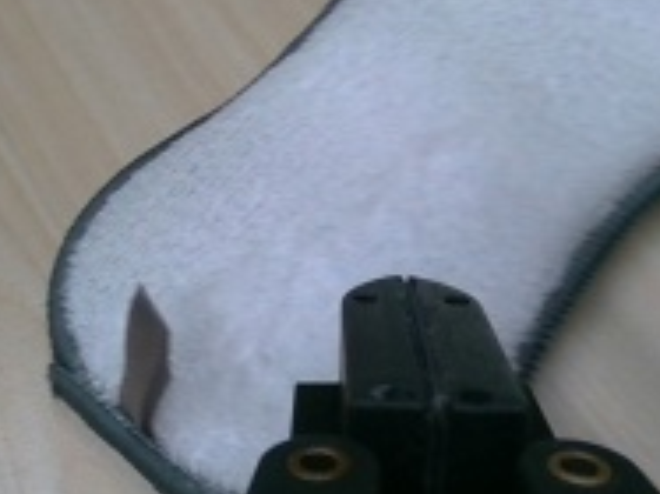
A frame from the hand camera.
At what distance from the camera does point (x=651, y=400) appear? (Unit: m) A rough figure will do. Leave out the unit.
0.14

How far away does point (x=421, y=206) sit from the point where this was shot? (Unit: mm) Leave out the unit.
161

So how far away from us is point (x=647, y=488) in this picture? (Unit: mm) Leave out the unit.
65

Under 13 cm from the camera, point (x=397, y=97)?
no

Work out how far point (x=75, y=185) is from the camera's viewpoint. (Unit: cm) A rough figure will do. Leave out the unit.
18

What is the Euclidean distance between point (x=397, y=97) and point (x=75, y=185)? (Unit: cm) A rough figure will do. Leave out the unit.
8

